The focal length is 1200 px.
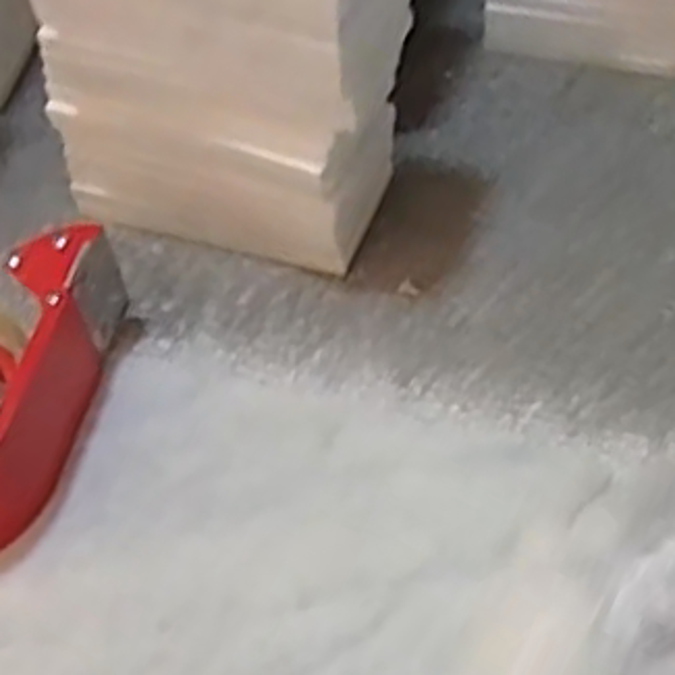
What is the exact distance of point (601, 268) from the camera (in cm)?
59.9

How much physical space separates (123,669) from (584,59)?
42.9cm

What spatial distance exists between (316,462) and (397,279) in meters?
0.120

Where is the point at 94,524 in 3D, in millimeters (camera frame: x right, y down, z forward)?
(-105, 81, 518)

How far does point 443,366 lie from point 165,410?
0.132 metres

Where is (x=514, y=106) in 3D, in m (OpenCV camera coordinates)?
(0.100, -0.129, 0.683)

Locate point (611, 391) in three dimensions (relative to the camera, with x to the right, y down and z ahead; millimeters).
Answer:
(128, 25, 553)

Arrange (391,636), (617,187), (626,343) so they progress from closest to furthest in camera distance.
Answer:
1. (391,636)
2. (626,343)
3. (617,187)

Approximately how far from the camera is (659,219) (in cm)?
61.6

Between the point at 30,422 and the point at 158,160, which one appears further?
the point at 158,160

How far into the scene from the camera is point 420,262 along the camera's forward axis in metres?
0.613

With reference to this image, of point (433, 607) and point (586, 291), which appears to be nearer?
point (433, 607)

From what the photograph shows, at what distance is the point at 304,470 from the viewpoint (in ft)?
1.733

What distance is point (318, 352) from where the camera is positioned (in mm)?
580

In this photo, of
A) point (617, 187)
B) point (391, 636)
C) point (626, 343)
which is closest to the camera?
point (391, 636)

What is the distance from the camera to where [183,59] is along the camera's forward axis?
51.6cm

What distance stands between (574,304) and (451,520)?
14.3 centimetres

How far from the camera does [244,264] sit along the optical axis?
619mm

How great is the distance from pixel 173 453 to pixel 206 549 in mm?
51

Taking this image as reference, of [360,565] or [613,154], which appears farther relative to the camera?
[613,154]

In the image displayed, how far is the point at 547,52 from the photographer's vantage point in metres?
0.699

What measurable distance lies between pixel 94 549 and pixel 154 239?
0.191m

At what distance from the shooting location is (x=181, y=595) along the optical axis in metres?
0.493
